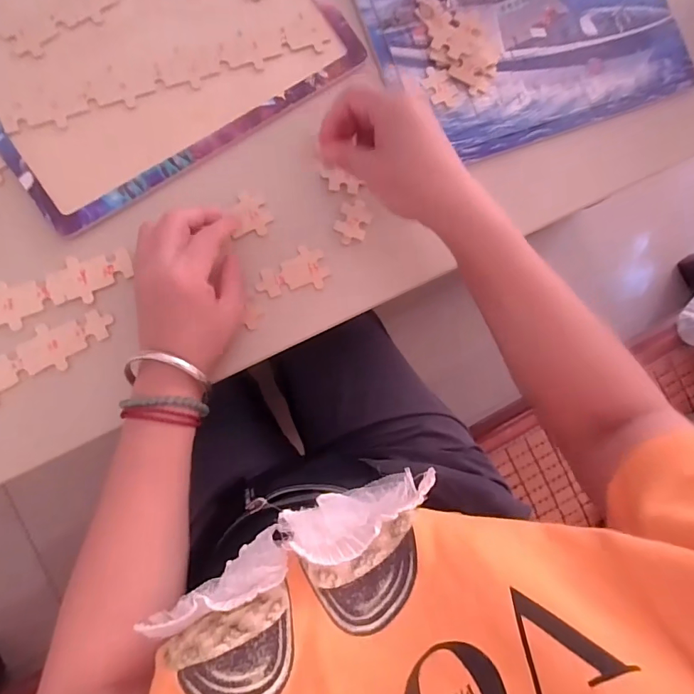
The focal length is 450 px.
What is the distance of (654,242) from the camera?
1006 millimetres

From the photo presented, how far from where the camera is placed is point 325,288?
1.235ft

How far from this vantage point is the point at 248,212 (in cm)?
37.1

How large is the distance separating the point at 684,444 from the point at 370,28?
39.8 cm

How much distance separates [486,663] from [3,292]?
392 millimetres

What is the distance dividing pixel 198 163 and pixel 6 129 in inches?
5.65

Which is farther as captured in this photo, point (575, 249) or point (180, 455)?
point (575, 249)

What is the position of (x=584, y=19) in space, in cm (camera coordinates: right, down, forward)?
(22.4, -30.8, 42.5)

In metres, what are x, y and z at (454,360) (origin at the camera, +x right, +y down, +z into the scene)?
(0.170, 0.021, 0.716)

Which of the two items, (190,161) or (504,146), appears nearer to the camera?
(190,161)

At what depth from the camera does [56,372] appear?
1.129 ft

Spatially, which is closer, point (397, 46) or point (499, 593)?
point (499, 593)

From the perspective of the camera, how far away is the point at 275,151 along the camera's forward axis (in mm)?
378

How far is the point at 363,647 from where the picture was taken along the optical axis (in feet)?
0.666

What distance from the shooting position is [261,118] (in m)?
0.376

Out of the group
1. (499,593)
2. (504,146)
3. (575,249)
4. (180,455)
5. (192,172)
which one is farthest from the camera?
(575,249)

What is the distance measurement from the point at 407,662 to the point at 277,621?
66 mm

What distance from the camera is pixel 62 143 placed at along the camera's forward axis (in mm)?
353

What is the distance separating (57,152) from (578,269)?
3.234 ft

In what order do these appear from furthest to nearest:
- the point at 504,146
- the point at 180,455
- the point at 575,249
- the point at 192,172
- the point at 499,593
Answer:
the point at 575,249 → the point at 504,146 → the point at 192,172 → the point at 180,455 → the point at 499,593

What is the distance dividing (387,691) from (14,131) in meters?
0.442

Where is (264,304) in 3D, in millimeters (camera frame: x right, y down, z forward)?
(-67, -35, 369)

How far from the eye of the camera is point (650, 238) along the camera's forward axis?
3.286 feet
